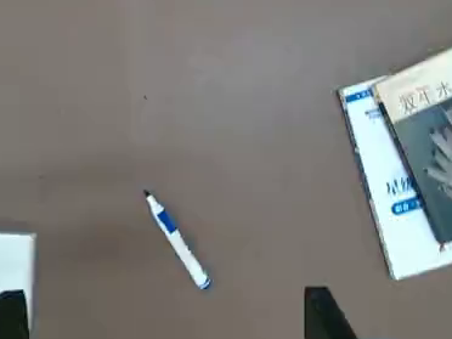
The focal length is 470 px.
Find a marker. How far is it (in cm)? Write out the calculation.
Pixel: (163, 220)
Endpoints: (146, 191), (207, 287)
Size in pixels = sqrt((207 - 146)**2 + (287 - 191)**2) = 114 px
True size ~ 13.5 cm
Distance from the camera = focal length * true size / size in pixels = 470 * 13.5 / 114 = 55.7 cm
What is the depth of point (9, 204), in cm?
55.8
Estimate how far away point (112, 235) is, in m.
0.562
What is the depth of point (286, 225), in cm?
56.8
